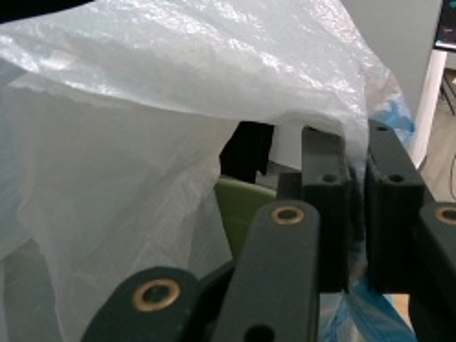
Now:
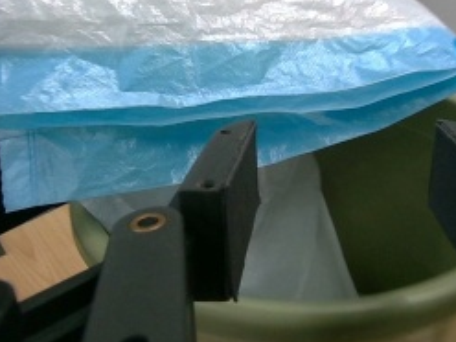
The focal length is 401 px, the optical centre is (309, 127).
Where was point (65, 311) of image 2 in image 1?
on the gripper
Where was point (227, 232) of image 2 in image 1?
on the gripper
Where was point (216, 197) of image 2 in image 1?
on the gripper
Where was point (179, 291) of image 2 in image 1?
on the gripper
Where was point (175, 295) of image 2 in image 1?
on the gripper
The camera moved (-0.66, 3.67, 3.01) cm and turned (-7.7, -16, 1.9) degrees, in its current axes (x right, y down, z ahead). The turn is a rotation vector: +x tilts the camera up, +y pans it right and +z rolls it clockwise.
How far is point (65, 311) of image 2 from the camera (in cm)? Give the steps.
Match in image 1: it moves with the camera, so can't triangulate
Depth ~ 6.3 cm
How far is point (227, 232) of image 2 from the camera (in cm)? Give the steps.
Match in image 1: it moves with the camera, so can't triangulate
Depth ~ 7.6 cm
